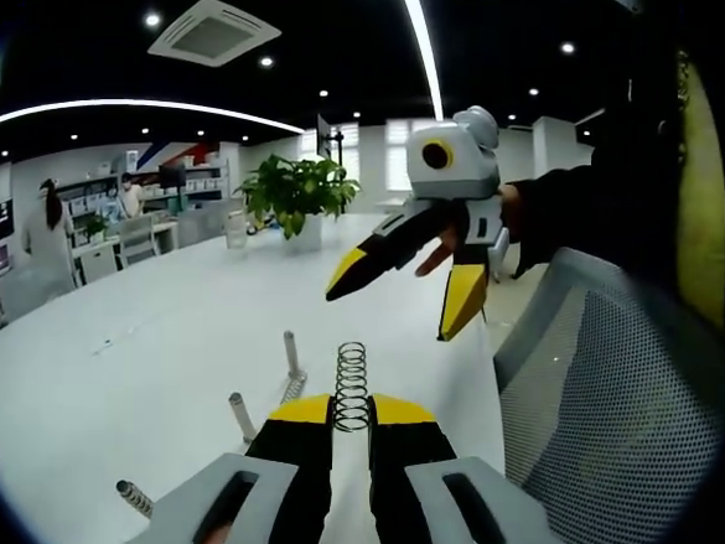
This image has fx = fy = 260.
Given point [539, 433] and point [506, 409], return the one farther from the camera. Answer: Point [506, 409].
Give the depth of point [549, 141] relative to the camera. Roughly is fine. Answer: Roughly 3.3 metres.
How far into the scene is point [231, 148], counting from the camera? Roughly is fine. Answer: Roughly 5.9 metres.
Which sits further from the lens, point [232, 435] or point [360, 219]? Answer: Point [360, 219].
How far back from the lens is point [389, 103]? Roughly is fine. Answer: Roughly 4.4 metres.
